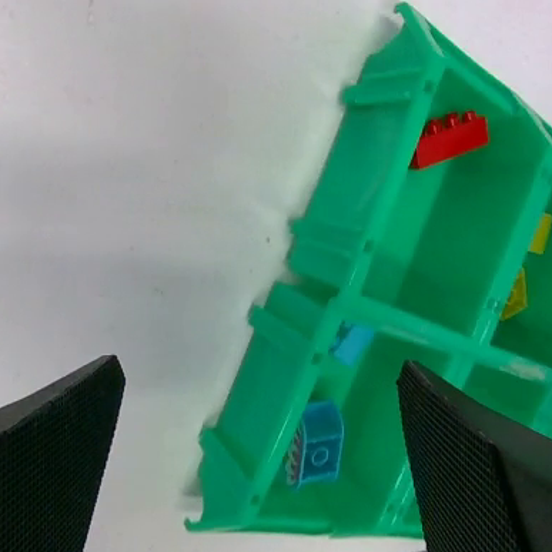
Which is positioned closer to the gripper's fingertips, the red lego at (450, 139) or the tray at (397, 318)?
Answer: tray
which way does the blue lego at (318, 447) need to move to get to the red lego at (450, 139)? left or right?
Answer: right
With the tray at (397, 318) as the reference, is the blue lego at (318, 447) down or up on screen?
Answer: down
